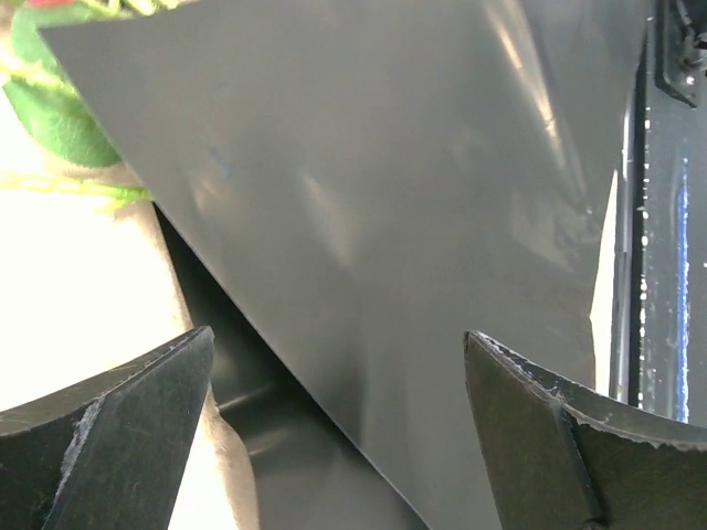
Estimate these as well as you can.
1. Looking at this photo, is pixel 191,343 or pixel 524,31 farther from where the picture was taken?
Pixel 524,31
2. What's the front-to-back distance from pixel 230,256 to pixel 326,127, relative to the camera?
3.2 cm
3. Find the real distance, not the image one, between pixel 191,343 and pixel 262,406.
7.9 cm
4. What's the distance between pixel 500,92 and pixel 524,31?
6.3 cm
